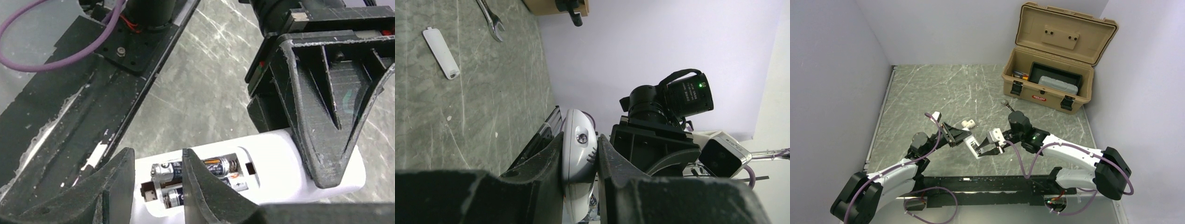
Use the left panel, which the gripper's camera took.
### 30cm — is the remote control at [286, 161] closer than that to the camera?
yes

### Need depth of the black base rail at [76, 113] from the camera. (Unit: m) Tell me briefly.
From where the picture was taken, the black base rail at [76, 113] is about 0.338m away.

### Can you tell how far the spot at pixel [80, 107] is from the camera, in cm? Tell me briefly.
The z-distance from the camera to the spot at pixel [80, 107] is 34.3cm.

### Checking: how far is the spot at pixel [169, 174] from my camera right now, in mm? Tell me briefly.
The spot at pixel [169, 174] has a depth from the camera of 154mm.

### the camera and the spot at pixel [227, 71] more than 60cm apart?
no

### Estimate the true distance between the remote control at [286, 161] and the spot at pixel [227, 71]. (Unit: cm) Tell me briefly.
The distance of the remote control at [286, 161] from the spot at pixel [227, 71] is about 29.1cm.

